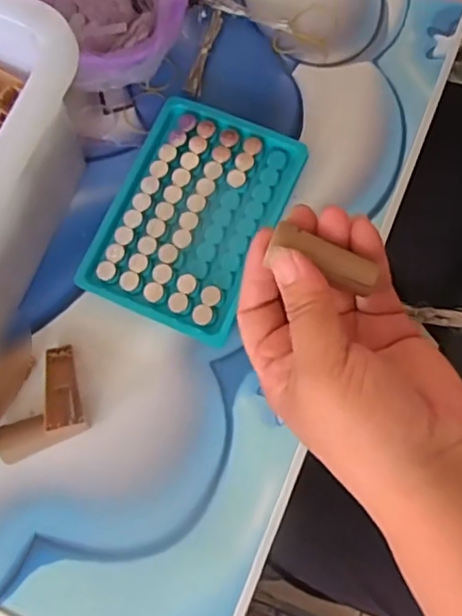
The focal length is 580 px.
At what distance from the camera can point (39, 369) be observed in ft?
1.147

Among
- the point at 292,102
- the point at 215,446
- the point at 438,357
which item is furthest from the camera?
the point at 292,102

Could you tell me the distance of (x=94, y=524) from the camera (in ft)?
1.095

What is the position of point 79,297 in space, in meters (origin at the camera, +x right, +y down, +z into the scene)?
(-0.090, -0.008, 0.356)

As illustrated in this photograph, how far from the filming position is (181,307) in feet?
1.099

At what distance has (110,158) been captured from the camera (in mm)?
373

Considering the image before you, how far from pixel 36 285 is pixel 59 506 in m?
0.126

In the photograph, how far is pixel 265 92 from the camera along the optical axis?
0.371 m

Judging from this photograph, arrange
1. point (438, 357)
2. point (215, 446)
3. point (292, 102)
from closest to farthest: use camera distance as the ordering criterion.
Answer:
1. point (438, 357)
2. point (215, 446)
3. point (292, 102)

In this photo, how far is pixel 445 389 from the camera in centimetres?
24.7

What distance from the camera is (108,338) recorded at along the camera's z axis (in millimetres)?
354

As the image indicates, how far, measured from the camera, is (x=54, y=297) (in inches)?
14.17

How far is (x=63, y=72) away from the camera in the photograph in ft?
0.905

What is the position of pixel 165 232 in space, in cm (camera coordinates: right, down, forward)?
(-3.9, -4.7, 34.8)

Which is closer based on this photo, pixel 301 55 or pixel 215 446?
pixel 215 446

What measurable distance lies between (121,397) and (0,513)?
8.7 cm

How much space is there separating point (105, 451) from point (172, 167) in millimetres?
169

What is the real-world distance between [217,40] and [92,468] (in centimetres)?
27.7

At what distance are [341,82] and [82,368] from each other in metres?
0.243

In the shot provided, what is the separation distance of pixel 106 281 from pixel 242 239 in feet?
0.271

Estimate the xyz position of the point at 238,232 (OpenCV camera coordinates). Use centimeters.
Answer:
(0.5, -4.7, 34.5)

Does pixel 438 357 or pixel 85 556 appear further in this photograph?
pixel 85 556

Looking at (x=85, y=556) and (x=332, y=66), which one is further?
(x=332, y=66)
